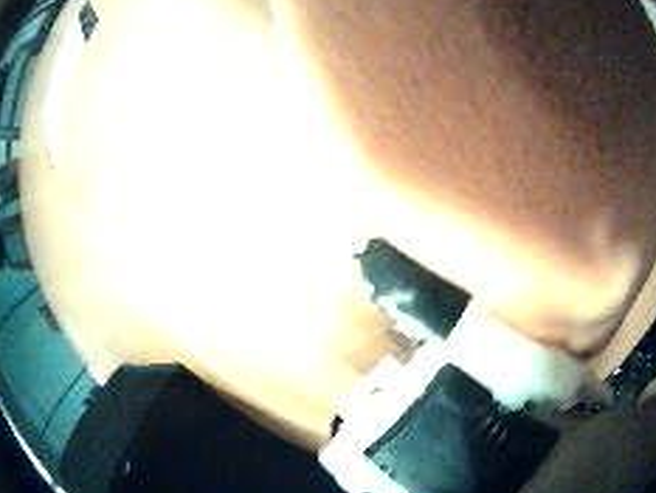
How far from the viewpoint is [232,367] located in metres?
0.126

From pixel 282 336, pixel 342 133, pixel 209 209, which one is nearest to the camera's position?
pixel 342 133

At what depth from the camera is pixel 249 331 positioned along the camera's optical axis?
10.2 cm

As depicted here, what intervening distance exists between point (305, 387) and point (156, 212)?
125mm

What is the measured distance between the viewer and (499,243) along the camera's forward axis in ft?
0.190

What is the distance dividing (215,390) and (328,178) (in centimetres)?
20.3

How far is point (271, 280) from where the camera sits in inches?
3.29

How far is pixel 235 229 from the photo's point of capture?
0.253 feet

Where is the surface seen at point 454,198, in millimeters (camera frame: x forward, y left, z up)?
(56, -38, 14)

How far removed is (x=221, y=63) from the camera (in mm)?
52

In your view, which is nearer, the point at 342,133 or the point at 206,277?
the point at 342,133

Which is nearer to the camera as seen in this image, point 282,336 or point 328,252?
point 328,252

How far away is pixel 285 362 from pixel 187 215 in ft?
0.287

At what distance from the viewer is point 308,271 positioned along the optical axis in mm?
78

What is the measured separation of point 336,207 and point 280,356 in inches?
3.41

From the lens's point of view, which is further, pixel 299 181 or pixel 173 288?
pixel 173 288

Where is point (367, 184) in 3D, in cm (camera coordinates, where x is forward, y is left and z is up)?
(6.0, -1.2, 1.8)

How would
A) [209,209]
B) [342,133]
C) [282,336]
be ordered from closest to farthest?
[342,133], [209,209], [282,336]

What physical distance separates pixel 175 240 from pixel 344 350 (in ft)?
0.306

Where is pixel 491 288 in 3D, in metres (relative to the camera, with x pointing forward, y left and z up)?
(0.064, -0.059, -0.017)

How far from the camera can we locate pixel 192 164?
6.9 cm

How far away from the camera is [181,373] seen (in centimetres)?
13.6

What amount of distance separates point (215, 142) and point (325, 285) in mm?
65
